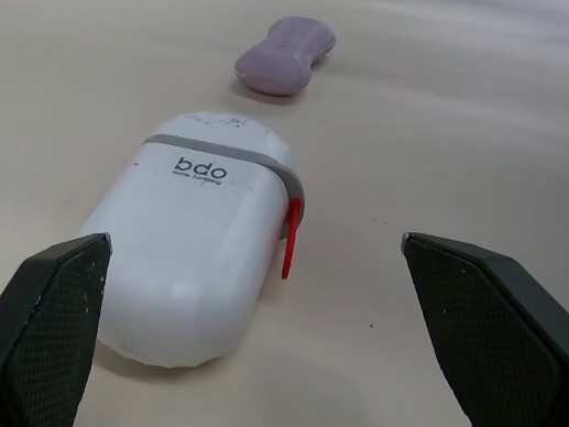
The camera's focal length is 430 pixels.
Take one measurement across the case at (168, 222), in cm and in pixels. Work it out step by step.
Physical span: about 6.1 cm
Edge pixels: (115, 184), (260, 290)
Span in the image = sqrt((260 - 115)^2 + (290 - 184)^2) = 180 px
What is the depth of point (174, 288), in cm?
11.9
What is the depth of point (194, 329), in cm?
11.9
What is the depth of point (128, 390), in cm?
13.1
